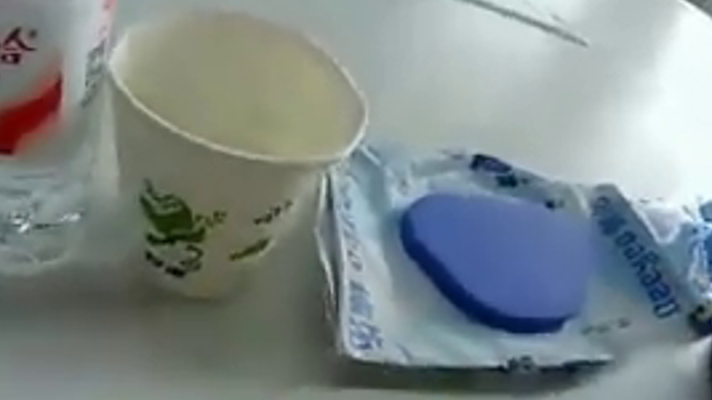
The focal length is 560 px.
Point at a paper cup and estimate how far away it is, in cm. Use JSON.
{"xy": [236, 110], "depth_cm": 18.0}
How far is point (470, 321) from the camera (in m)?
0.222
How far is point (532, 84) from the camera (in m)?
0.401
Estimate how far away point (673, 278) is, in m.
0.261
